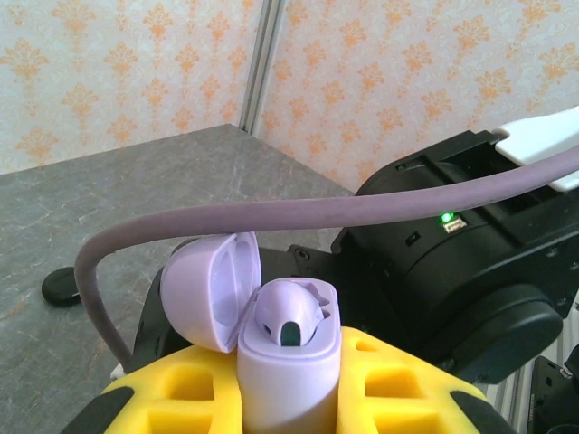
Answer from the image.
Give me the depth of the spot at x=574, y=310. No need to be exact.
From the lens, the spot at x=574, y=310 is about 62 cm away.

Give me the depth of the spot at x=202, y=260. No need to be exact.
From the lens, the spot at x=202, y=260 is about 7 cm away.

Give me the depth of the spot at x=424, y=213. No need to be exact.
From the lens, the spot at x=424, y=213 is about 8 cm away.

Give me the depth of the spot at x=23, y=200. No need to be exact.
From the lens, the spot at x=23, y=200 is about 49 cm away.

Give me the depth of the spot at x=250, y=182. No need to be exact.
From the lens, the spot at x=250, y=182 is about 69 cm away.

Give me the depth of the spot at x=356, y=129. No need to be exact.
From the lens, the spot at x=356, y=129 is about 78 cm away.

